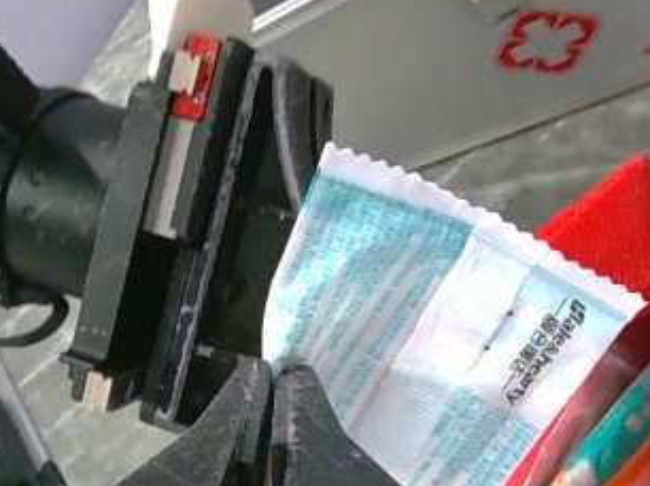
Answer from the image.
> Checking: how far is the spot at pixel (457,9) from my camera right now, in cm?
The camera is 30.5 centimeters from the spot at pixel (457,9).
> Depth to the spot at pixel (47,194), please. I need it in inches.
Close to 8.6 inches.
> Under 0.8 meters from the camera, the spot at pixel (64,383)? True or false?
true
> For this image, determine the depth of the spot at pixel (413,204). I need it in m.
0.136 meters, roughly.
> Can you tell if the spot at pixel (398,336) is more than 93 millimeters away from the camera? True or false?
true
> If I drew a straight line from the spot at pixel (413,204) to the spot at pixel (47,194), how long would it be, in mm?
The distance is about 119 millimeters.
